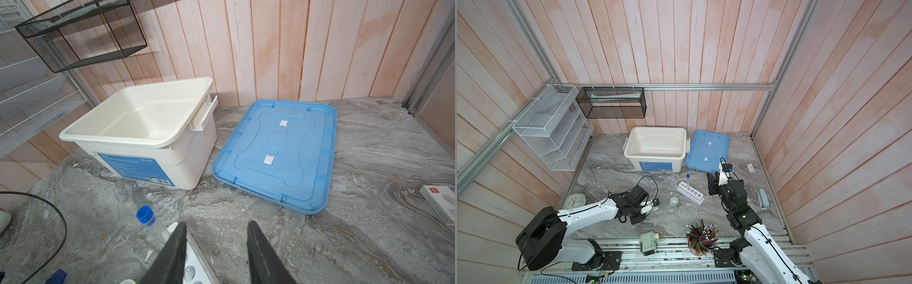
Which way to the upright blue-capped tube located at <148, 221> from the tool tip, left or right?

left

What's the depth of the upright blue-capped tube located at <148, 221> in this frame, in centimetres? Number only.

17.6

